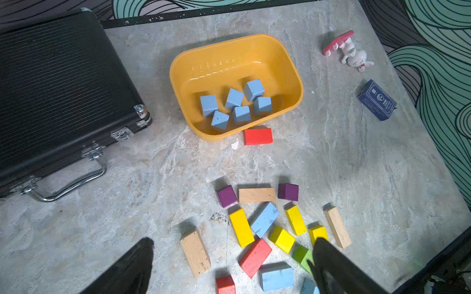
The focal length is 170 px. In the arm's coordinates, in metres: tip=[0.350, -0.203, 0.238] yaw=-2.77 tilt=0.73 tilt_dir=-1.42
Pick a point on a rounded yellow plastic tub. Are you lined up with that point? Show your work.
Rounded yellow plastic tub: pixel (242, 54)
Going straight down, the gripper lands at: (209, 208)
Gap right in the picture ≈ 0.060 m
Gap up in the picture ≈ 0.306 m
Picture right, in the arm's axes = (cos(yaw), sin(yaw)) = (cos(-2.77), sin(-2.77)) = (-0.932, -0.363)
Picture up, in the arm's axes = (-sin(yaw), cos(yaw)) = (0.363, -0.932)
Move = gap right · picture right + gap up · picture up = 0.060 · (-0.932, -0.363) + 0.306 · (0.363, -0.932) = (0.055, -0.307) m
New position = tip + move = (0.350, -0.203) + (0.055, -0.307) = (0.405, -0.510) m
Distance to move = √(0.055² + (-0.307)²) = 0.312 m
Lined up (within 0.02 m)? 0.312 ≥ 0.02, so no
